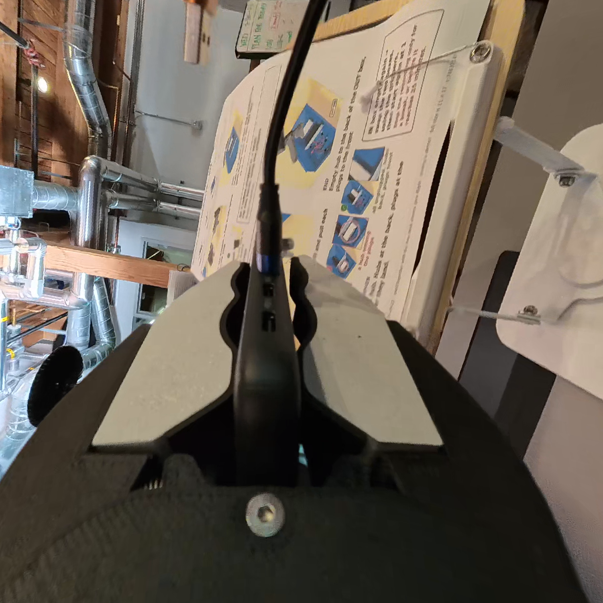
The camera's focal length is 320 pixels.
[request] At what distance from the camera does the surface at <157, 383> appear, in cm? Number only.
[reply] 7.2
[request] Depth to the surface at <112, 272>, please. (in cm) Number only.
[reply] 246.2
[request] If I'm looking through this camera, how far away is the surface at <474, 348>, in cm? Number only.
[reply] 44.5
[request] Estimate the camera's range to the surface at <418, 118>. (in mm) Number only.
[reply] 241
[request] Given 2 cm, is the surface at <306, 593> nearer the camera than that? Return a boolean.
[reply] false
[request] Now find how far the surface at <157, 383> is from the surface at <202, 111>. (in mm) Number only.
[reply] 4760
